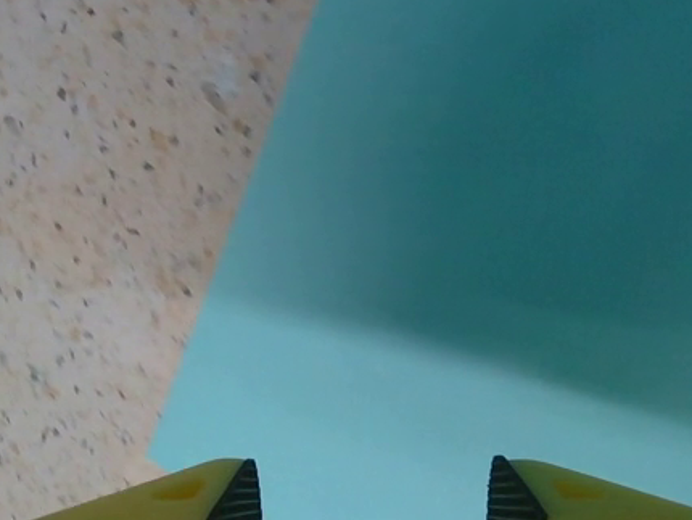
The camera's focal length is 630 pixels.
Compare the depth of pixel [620, 71] and pixel [50, 222]; which is closer to the camera?
Pixel [620, 71] is in front.
Which is further into the scene, pixel [8, 337] or pixel [253, 181]?
Pixel [8, 337] sits farther back.
Say the depth of pixel [348, 514]. I need it in millimetres. Roughly is fine.
Looks like 135 mm.
